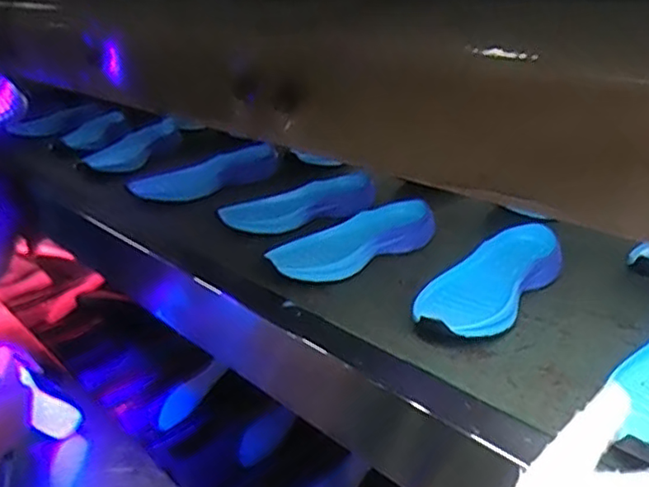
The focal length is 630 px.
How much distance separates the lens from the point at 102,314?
63.96 inches

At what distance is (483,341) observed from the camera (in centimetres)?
57.1

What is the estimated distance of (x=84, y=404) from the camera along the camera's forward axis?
3.966ft

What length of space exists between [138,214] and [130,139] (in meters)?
0.324

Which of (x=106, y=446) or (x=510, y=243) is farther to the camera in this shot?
(x=106, y=446)

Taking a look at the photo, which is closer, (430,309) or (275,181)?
(430,309)

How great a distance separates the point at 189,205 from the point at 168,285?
20.0cm

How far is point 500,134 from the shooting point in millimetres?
247

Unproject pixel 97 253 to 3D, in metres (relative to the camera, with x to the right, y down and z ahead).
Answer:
(-0.406, 0.019, 1.153)

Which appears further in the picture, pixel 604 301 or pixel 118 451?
pixel 118 451

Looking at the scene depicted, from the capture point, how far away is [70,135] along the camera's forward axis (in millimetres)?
1430

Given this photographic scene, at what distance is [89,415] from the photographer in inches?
46.97

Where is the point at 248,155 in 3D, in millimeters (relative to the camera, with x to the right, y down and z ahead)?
(-130, -151, 1091)

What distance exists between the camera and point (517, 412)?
0.486m

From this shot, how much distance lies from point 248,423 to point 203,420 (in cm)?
9.3

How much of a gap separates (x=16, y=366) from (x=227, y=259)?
0.415 metres

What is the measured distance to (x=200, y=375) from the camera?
4.155 feet

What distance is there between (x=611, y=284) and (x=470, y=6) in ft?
1.655

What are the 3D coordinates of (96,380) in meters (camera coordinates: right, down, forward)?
(-0.497, 0.298, 1.402)

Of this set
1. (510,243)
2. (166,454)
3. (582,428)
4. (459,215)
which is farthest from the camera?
(166,454)

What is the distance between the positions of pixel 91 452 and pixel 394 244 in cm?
75.1

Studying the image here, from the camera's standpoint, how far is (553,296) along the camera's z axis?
2.127 feet

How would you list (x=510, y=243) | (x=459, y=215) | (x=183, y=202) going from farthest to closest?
(x=183, y=202), (x=459, y=215), (x=510, y=243)
